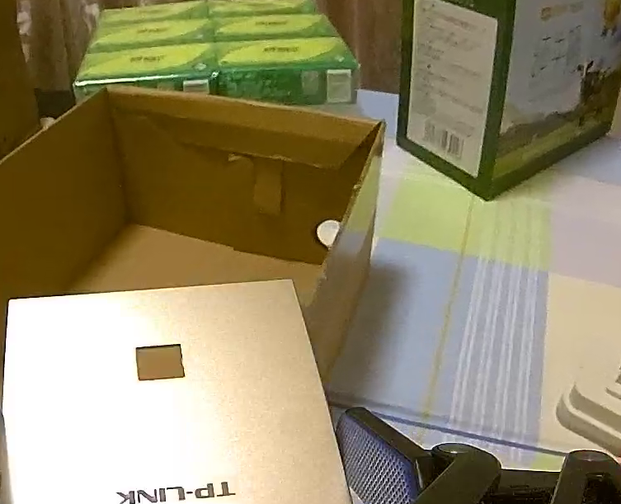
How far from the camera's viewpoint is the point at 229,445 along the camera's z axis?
0.133m

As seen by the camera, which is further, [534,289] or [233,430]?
[534,289]

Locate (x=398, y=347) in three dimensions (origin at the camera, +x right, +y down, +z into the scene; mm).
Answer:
(61, 64, 417)

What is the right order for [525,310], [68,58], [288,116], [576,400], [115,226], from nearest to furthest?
[576,400], [288,116], [525,310], [115,226], [68,58]

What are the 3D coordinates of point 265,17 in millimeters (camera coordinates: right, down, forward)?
(-42, -261, 656)

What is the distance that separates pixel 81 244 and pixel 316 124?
19.9 centimetres

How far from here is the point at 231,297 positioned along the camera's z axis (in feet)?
0.529

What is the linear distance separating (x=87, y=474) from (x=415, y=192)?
47.8 centimetres

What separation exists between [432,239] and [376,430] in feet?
1.320

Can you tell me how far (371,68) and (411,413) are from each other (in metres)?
1.336

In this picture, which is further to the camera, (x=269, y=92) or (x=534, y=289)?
(x=269, y=92)

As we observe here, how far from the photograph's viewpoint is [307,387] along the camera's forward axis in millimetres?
147

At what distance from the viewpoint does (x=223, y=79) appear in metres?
0.541

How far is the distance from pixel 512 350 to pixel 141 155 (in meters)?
0.312

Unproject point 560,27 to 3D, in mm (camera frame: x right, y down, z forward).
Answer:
(236, -199, 504)

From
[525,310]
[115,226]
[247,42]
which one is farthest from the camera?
[247,42]

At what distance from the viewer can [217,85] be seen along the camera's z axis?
21.35 inches

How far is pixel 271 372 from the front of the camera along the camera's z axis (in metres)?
0.148

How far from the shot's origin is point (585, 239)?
52.1 centimetres

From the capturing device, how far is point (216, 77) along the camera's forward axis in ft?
1.769

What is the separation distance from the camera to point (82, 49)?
1683mm

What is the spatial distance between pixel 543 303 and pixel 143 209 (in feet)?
1.083
